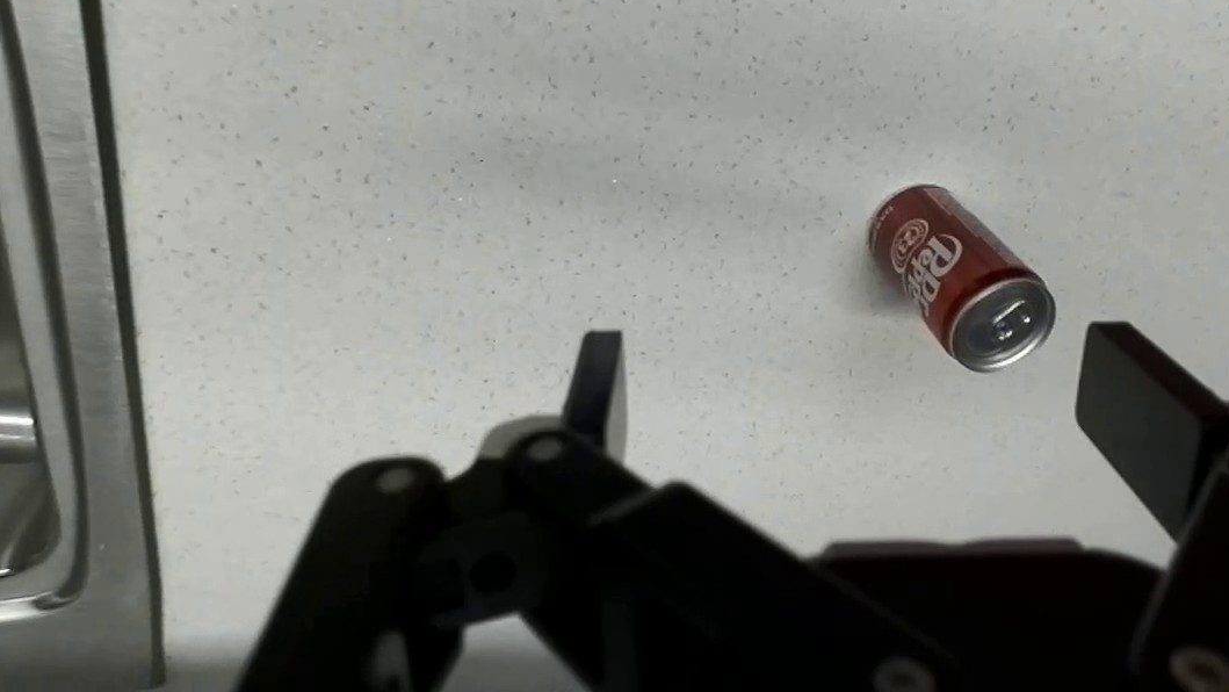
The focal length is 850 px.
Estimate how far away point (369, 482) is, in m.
0.11
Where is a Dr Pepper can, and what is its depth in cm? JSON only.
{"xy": [982, 298], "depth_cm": 39.6}
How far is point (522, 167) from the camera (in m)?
0.43
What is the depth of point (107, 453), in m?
0.46
